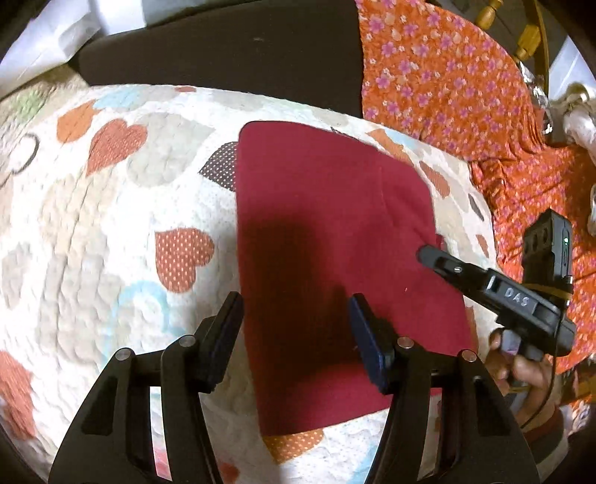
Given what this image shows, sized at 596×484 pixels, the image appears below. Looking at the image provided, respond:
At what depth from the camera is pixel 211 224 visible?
0.215 m

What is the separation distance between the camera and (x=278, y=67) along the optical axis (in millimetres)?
328

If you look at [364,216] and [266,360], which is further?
[364,216]

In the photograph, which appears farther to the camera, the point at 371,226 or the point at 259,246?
the point at 371,226

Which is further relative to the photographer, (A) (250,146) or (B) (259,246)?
(A) (250,146)

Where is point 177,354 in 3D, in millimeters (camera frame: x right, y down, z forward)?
(-41, 39, 66)

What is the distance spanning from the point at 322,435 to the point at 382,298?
0.444ft

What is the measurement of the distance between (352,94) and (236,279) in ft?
1.397

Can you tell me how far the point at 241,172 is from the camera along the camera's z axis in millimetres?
192

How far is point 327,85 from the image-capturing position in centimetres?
36.8

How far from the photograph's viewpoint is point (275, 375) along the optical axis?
0.128 m

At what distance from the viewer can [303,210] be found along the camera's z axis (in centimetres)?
17.7

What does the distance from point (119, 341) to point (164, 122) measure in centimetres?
27.2

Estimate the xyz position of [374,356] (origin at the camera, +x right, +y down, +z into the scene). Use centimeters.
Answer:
(3.0, 4.3, 7.5)

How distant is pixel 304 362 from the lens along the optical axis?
13.5cm

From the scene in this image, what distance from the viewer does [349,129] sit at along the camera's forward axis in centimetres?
38.0

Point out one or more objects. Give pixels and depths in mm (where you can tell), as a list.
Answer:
- dark cushion (224, 48)
- orange floral cloth (447, 75): 311 mm
- folded dark red garment (335, 238): 175 mm

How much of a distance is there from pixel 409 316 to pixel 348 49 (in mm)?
435
